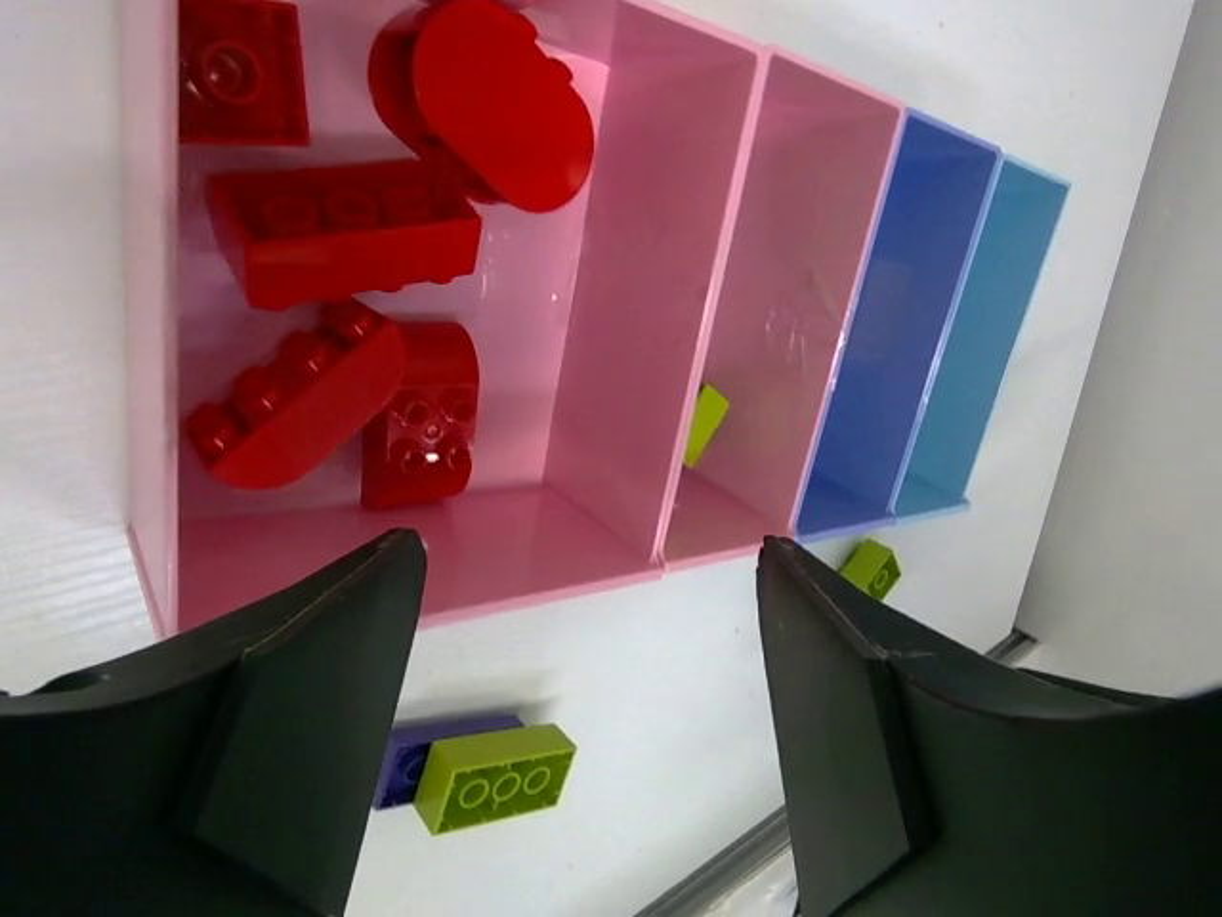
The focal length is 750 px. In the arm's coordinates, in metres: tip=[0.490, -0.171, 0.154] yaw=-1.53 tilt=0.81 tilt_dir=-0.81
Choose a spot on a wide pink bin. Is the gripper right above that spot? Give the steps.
Wide pink bin: pixel (514, 524)
Going straight down, the gripper lands at: (372, 415)
Offset right in the picture ≈ 0.044 m
Offset up in the picture ≈ -0.048 m
Picture right, in the arm's axes = (cos(yaw), sin(yaw)) = (cos(-1.53), sin(-1.53)) = (0.041, -0.999)
Picture up, in the arm's axes = (-sin(yaw), cos(yaw)) = (0.999, 0.041)
Move = offset right · picture right + offset up · picture up = 0.044 · (0.041, -0.999) + (-0.048) · (0.999, 0.041) = (-0.046, -0.046) m
New position = tip + move = (0.490, -0.171) + (-0.046, -0.046) = (0.444, -0.217) m
Length of the move = √((-0.046)² + (-0.046)²) = 0.065 m
Lined up (within 0.02 m)? 0.065 ≥ 0.02, so no
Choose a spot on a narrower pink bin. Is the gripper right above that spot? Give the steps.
Narrower pink bin: pixel (781, 327)
Going straight down, the gripper lands at: (372, 415)
Offset right in the picture ≈ 0.161 m
Offset up in the picture ≈ 0.010 m
Picture right, in the arm's axes = (cos(yaw), sin(yaw)) = (cos(-1.53), sin(-1.53)) = (0.041, -0.999)
Picture up, in the arm's axes = (-sin(yaw), cos(yaw)) = (0.999, 0.041)
Move = offset right · picture right + offset up · picture up = 0.161 · (0.041, -0.999) + 0.010 · (0.999, 0.041) = (0.017, -0.160) m
New position = tip + move = (0.490, -0.171) + (0.017, -0.160) = (0.507, -0.331) m
Length of the move = √(0.017² + (-0.160)²) = 0.161 m
Lined up (within 0.02 m)? 0.161 ≥ 0.02, so no
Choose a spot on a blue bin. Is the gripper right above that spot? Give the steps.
Blue bin: pixel (898, 327)
Going straight down, the gripper lands at: (372, 415)
Offset right in the picture ≈ 0.235 m
Offset up in the picture ≈ 0.002 m
Picture right, in the arm's axes = (cos(yaw), sin(yaw)) = (cos(-1.53), sin(-1.53)) = (0.041, -0.999)
Picture up, in the arm's axes = (-sin(yaw), cos(yaw)) = (0.999, 0.041)
Move = offset right · picture right + offset up · picture up = 0.235 · (0.041, -0.999) + 0.002 · (0.999, 0.041) = (0.012, -0.235) m
New position = tip + move = (0.490, -0.171) + (0.012, -0.235) = (0.502, -0.406) m
Length of the move = √(0.012² + (-0.235)²) = 0.235 m
Lined up (within 0.02 m)? 0.235 ≥ 0.02, so no
